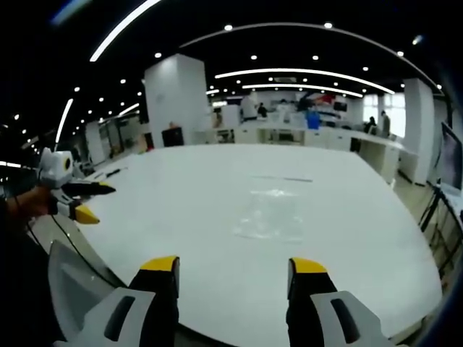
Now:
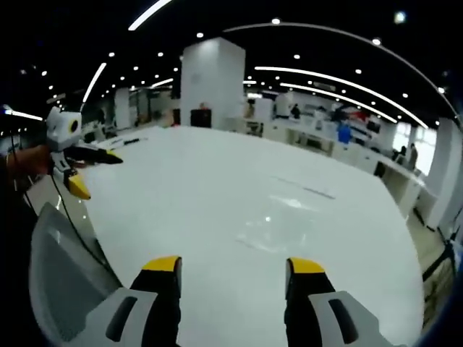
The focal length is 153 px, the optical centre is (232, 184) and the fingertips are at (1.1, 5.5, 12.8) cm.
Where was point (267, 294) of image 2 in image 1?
[268, 280]
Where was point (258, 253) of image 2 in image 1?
[254, 242]
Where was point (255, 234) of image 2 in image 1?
[248, 226]
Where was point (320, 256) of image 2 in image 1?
[315, 235]
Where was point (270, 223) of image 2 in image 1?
[260, 215]
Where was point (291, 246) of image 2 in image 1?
[283, 229]
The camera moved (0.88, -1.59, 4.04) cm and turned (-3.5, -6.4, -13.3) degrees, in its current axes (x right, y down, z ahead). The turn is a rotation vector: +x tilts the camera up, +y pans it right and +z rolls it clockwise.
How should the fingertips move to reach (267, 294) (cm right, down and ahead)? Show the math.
Same point in image 1: (268, 280)
Lens distortion: too large to triangulate
Depth ~ 20.3 cm
Right of the camera ~ 5.8 cm
Down from the camera ~ 18.5 cm
From the fingertips = (right, down, depth) - fingertips = (5.8, 18.5, 20.3) - (1.1, 5.5, 12.8) = (4.7, 13.0, 7.5) cm
Between the fingers? no
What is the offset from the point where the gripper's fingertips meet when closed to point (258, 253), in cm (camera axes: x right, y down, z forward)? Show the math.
Same point in image 1: (254, 242)
Lens distortion: too large to triangulate
Depth ~ 28.3 cm
Right of the camera ~ 5.3 cm
Down from the camera ~ 13.9 cm
From the fingertips = (right, down, depth) - fingertips = (5.3, 13.9, 28.3) - (1.1, 5.5, 12.8) = (4.2, 8.4, 15.5) cm
Between the fingers? no
